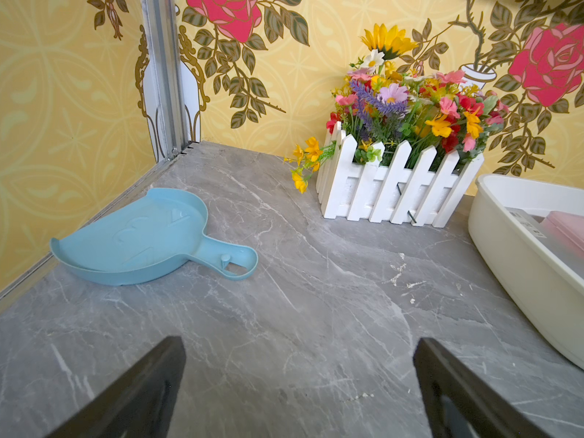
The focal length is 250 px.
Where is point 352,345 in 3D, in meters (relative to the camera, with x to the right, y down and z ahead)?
(0.055, 0.107, 0.224)

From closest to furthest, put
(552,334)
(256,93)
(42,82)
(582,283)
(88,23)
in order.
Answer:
(582,283) → (552,334) → (42,82) → (88,23) → (256,93)

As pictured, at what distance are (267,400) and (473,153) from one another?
0.351m

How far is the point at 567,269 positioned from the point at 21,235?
1.768 feet

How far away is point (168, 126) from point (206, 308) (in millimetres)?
396

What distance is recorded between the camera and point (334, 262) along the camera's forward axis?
298 millimetres

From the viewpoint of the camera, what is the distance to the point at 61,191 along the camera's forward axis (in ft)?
0.997

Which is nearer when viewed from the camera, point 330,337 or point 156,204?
point 330,337

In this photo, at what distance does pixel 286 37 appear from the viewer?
415mm

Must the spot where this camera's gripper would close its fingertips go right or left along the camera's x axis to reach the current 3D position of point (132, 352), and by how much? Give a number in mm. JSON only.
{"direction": "left", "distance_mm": 125}

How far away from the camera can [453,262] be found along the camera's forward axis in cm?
32.9

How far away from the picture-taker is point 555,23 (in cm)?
36.9

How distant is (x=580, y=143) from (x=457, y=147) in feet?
1.234

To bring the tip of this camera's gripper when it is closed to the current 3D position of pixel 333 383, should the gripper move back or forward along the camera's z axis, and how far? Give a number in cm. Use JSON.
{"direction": "forward", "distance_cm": 10.2}

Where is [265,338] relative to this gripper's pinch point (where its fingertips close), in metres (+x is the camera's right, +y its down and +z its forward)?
(-0.024, 0.050, 0.121)

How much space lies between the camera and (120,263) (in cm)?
25.3

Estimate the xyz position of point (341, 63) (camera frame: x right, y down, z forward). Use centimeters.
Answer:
(8.8, -25.9, 42.7)

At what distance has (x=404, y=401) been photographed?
19.5 centimetres

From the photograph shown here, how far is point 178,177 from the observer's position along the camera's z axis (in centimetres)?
39.0

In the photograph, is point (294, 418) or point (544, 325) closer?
point (294, 418)

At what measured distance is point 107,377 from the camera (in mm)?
181

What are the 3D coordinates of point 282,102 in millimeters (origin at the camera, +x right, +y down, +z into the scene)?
(-17, -213, 472)

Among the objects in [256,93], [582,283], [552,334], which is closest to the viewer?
[582,283]

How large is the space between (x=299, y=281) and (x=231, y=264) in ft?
0.243

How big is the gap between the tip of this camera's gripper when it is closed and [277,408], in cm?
11.7

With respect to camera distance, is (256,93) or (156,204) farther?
(256,93)

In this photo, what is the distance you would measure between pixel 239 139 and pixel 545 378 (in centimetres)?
54.3
